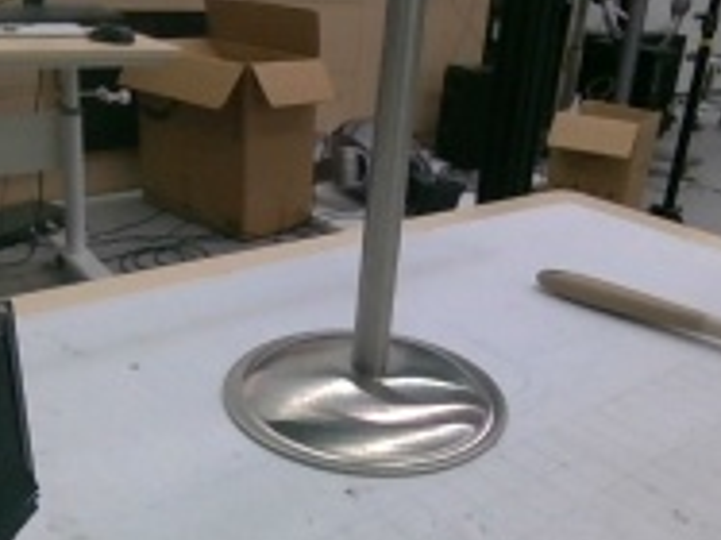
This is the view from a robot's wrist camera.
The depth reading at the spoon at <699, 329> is 54 centimeters.
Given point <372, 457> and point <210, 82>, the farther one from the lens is point <210, 82>.
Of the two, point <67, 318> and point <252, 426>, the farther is point <67, 318>.
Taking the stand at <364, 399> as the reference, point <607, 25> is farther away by 311 centimeters.
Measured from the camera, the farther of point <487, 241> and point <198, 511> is point <487, 241>.
